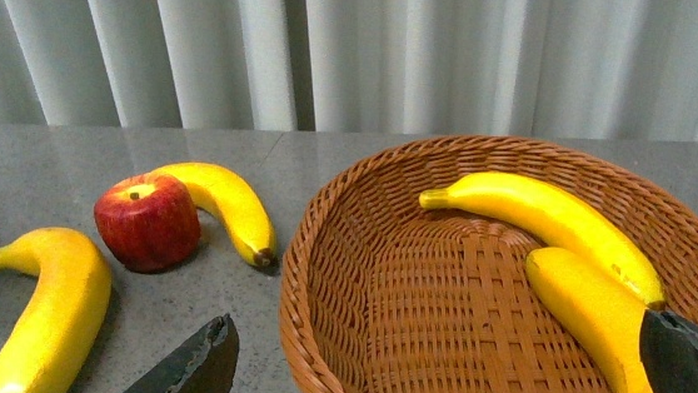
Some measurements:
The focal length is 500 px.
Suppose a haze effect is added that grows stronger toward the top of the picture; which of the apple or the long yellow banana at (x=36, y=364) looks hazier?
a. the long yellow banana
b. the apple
b
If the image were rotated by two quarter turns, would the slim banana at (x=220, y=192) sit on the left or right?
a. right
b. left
a
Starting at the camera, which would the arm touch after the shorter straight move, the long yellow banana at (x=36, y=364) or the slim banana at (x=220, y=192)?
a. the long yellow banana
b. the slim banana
a
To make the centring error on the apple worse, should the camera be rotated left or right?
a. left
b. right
b
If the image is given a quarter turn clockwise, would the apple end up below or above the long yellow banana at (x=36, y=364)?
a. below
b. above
a
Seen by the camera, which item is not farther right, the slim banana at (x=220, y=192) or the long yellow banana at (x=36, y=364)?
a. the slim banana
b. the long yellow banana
b
